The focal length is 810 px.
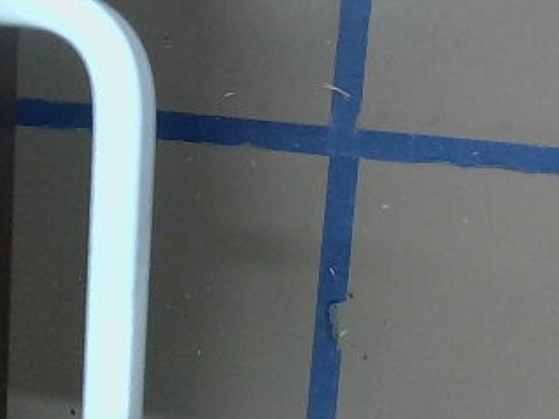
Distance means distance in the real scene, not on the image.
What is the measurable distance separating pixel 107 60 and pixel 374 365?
0.18 meters

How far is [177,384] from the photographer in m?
0.29

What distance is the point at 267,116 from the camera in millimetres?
270

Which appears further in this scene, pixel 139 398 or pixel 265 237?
pixel 265 237

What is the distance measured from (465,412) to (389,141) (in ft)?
0.31

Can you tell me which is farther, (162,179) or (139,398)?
(162,179)

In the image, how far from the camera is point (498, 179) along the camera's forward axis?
0.869 feet

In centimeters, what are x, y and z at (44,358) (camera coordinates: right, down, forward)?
(-8.3, 5.3, 29.1)

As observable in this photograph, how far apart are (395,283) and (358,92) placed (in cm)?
6.5

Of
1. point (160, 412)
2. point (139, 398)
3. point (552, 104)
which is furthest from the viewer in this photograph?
point (160, 412)

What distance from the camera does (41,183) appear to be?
282mm

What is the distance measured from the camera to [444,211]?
10.56 inches

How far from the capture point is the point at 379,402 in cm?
28.0

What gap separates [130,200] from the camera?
12.8cm

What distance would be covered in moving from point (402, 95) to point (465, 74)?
2.1 centimetres

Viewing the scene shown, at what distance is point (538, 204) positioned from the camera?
0.868 feet

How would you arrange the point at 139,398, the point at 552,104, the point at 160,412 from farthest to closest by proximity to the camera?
the point at 160,412 > the point at 552,104 > the point at 139,398

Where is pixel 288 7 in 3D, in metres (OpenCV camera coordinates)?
(0.003, -0.066, 0.264)

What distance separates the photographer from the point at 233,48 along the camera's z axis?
26.8 cm

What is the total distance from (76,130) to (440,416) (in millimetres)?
157

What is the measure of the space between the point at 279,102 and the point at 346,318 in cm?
7.6

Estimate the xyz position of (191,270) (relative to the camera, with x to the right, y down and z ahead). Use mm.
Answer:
(-30, 21, 280)

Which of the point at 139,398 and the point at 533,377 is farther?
the point at 533,377
